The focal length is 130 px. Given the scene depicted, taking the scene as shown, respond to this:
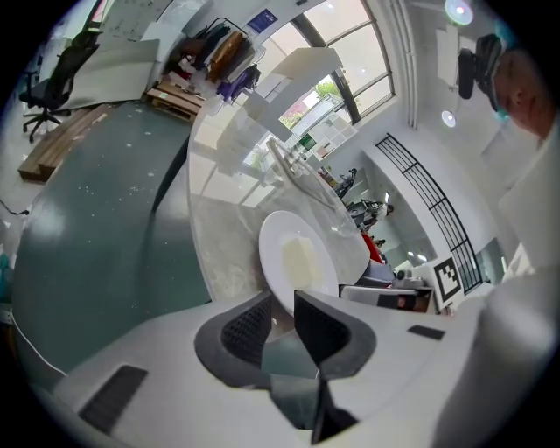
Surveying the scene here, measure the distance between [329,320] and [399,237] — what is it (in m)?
7.41

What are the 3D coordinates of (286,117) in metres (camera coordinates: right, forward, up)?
(0.141, 3.354, 3.297)

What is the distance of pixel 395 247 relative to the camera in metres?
5.12

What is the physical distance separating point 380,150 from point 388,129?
3.213 ft

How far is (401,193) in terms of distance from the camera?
3427 mm

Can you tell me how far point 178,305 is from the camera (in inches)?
22.93

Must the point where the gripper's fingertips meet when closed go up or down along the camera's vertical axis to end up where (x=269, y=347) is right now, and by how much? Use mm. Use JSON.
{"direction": "down", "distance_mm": 916}

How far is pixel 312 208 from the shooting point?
0.35 m

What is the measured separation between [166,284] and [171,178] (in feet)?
1.97

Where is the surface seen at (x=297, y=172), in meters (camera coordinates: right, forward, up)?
(0.054, 0.424, 0.178)

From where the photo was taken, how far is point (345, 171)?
16.432 ft

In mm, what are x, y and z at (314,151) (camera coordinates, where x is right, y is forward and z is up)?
(843, 3096, 1914)

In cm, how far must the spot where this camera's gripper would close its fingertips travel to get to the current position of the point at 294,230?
8.7

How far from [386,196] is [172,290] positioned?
668.6 centimetres

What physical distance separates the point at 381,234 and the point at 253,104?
22.984 ft

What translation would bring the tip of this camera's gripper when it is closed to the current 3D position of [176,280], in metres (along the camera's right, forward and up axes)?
(-0.652, 0.533, -0.282)

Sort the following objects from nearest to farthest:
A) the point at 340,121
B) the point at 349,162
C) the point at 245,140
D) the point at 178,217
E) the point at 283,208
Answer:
the point at 283,208, the point at 245,140, the point at 178,217, the point at 340,121, the point at 349,162

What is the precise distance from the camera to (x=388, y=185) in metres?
4.13

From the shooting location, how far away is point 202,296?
71.9 centimetres

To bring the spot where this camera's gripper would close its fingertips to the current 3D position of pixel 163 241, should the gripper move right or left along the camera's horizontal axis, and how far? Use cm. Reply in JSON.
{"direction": "left", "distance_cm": 77.2}

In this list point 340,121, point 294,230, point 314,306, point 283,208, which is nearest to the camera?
point 314,306

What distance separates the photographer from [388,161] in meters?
3.71

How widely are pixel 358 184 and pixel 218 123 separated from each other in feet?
22.75

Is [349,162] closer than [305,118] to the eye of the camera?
No

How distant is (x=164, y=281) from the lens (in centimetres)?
58.5

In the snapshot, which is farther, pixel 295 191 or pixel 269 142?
pixel 269 142

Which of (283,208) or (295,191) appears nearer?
(283,208)
